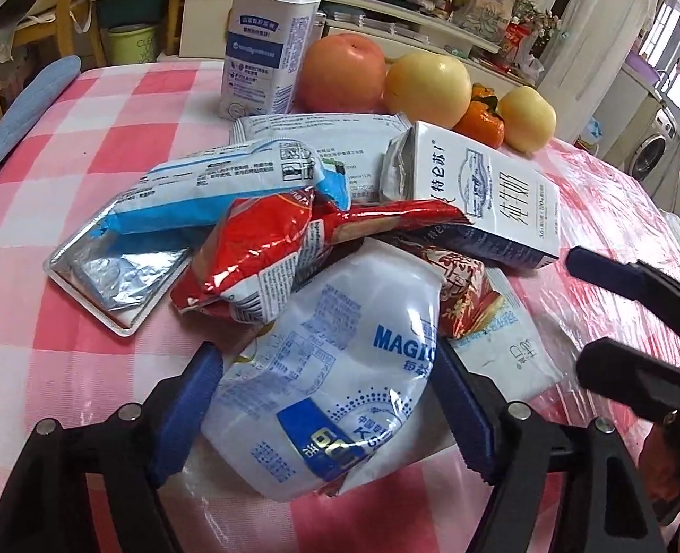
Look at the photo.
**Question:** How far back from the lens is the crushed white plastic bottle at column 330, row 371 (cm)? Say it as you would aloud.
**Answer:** ten centimetres

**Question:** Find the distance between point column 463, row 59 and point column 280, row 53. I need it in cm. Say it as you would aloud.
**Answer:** one hundred forty-five centimetres

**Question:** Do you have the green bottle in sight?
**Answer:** no

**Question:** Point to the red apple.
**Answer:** column 346, row 68

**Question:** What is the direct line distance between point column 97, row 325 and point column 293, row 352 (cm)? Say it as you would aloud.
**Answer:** nine centimetres

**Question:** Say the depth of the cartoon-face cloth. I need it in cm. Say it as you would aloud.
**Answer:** can't see any cartoon-face cloth

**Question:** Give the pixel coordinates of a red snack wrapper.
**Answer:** column 266, row 254

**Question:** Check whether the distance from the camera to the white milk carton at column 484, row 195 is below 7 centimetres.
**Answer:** no

